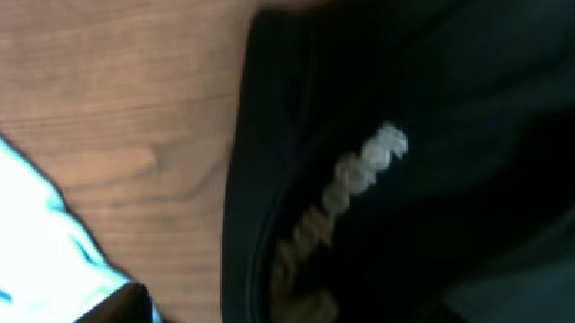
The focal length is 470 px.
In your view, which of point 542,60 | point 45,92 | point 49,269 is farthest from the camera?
point 49,269

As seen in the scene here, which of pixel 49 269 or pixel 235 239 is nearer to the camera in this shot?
pixel 235 239

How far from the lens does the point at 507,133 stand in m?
0.166

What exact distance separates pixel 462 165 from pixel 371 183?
0.034m

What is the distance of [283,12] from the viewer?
0.571 feet

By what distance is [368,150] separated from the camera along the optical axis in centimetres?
17.5

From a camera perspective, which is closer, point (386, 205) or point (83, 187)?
point (386, 205)

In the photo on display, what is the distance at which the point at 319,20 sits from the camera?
17.0 centimetres

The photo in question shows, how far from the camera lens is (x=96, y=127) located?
21.3cm

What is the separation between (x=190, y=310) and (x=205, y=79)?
0.389ft

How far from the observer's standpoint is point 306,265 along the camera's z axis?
0.193 metres

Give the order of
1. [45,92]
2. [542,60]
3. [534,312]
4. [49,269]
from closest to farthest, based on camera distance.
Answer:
[542,60] → [534,312] → [45,92] → [49,269]

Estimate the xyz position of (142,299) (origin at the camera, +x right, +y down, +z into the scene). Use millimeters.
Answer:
(-28, 27, 91)

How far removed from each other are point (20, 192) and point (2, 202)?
14mm

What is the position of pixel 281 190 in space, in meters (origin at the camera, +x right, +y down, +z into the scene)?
(-0.003, 0.011, 0.183)

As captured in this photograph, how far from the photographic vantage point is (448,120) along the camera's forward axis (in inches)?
6.58

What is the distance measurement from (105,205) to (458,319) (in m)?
0.189

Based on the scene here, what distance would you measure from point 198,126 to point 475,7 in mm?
117

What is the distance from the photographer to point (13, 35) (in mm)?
207

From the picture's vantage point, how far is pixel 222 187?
0.207 m

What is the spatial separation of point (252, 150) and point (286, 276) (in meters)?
0.054

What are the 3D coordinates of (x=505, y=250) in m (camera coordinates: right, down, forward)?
(0.081, 0.033, 0.174)

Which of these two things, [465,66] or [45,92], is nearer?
[465,66]
